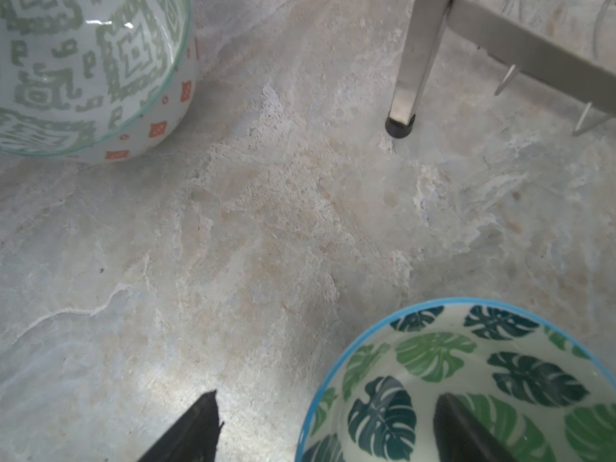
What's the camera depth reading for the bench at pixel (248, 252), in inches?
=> 6.8
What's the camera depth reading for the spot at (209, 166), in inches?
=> 7.3
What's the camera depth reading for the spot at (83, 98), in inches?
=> 7.4
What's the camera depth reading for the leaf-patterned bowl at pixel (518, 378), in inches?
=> 4.9
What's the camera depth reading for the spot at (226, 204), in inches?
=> 7.0
